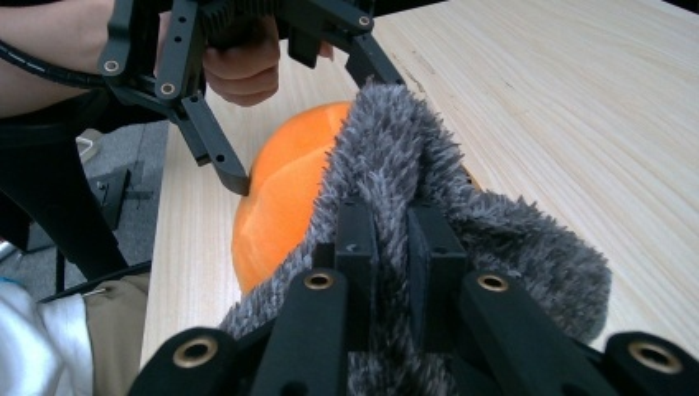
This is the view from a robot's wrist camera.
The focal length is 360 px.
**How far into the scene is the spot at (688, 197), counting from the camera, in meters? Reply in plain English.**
The estimated depth of the spot at (688, 197) from the camera is 0.245 meters.

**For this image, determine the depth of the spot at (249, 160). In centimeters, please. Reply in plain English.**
The distance from the camera to the spot at (249, 160) is 32.5 centimeters.

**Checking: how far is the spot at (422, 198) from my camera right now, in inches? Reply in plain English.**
Seen from the camera, the spot at (422, 198) lies at a depth of 4.1 inches.

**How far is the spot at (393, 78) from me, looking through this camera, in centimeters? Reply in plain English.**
Seen from the camera, the spot at (393, 78) lies at a depth of 16.6 centimeters.

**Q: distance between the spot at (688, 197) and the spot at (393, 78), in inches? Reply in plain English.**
Between the spot at (688, 197) and the spot at (393, 78), the distance is 9.2 inches.

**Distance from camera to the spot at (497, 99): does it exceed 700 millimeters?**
no

